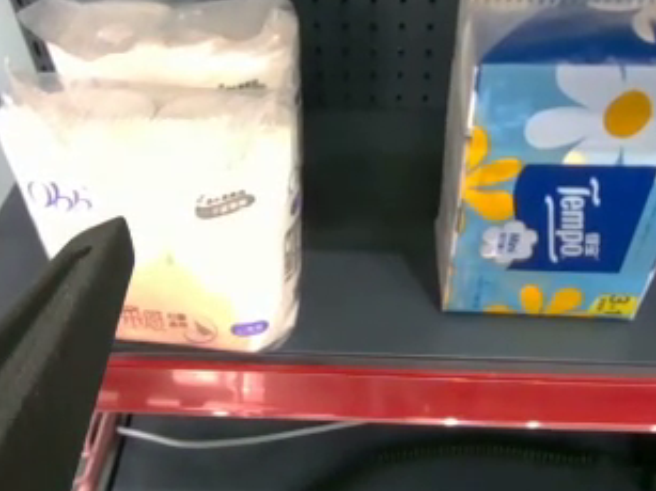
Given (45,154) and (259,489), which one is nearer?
(45,154)

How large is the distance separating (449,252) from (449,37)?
0.242m

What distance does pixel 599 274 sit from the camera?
0.451 m

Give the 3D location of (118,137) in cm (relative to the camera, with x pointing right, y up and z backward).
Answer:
(-11.4, 5.9, -39.1)

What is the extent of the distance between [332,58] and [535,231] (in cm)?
28.3

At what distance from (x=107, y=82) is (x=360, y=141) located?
0.803 ft

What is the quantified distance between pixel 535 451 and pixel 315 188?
480 millimetres

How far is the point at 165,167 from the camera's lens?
0.386 m

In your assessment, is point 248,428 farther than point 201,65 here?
Yes

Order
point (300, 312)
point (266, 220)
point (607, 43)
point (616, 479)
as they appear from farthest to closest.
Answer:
point (616, 479) → point (300, 312) → point (266, 220) → point (607, 43)

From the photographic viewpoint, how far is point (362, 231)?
55.0 centimetres

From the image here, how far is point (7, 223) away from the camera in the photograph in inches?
22.90

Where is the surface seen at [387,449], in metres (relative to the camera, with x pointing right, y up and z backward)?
(0.075, -0.252, -0.860)

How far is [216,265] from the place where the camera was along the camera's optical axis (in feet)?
1.382

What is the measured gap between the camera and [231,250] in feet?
1.357

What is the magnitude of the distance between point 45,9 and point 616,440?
0.782m

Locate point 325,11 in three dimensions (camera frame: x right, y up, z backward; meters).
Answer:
(-0.001, 0.196, -0.601)

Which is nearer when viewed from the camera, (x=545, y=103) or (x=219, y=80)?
(x=545, y=103)

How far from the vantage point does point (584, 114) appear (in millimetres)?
368

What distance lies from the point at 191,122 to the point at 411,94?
299 mm

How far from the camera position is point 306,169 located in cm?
60.2

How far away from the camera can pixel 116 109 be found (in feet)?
1.342

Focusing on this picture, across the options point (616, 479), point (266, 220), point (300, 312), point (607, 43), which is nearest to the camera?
point (607, 43)
